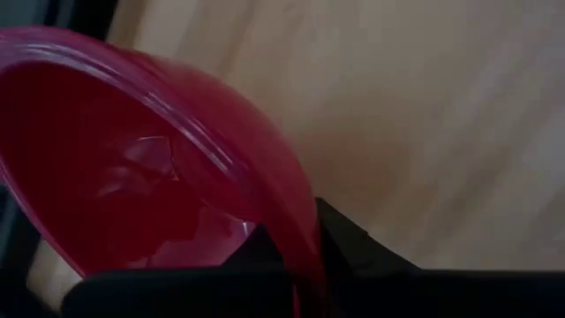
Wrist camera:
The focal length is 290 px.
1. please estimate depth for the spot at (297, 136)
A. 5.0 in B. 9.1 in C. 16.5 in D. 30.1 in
A
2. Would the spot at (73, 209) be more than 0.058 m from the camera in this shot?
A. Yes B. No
A
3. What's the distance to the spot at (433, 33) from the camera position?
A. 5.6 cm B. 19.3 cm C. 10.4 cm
C
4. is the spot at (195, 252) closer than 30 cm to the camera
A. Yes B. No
A
